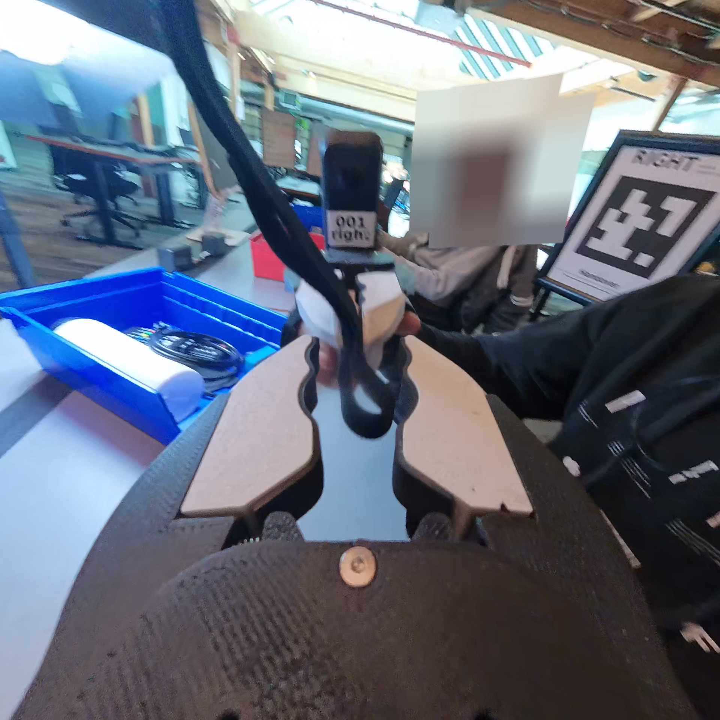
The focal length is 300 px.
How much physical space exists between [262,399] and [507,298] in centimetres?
115.9

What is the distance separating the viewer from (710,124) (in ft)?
12.918

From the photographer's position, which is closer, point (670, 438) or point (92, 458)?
point (670, 438)

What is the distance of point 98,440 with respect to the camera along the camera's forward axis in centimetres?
34.0

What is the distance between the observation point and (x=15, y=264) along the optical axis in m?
0.523

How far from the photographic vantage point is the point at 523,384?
16.23 inches

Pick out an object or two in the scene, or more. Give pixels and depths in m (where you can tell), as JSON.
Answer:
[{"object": "long black woven strap", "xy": [362, 393]}, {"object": "grey table", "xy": [58, 487], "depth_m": 0.290}, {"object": "smooth white roll", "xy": [128, 358], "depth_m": 0.353}, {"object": "shiny blue plastic bin", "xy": [97, 374], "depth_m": 0.322}]

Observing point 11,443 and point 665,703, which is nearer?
point 665,703

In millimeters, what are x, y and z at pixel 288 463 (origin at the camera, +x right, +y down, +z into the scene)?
(-17, 24, 71)

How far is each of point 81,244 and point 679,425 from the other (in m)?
3.742

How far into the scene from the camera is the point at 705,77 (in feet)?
12.573

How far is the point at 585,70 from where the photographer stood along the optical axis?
14.930ft

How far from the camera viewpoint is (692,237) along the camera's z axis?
518 millimetres

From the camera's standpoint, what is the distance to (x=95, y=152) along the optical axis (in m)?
2.284

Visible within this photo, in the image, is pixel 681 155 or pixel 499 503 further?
pixel 681 155

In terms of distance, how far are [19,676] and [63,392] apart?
0.301m

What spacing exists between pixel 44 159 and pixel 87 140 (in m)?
3.568

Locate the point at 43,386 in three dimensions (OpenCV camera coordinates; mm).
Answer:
(-407, 34, 389)
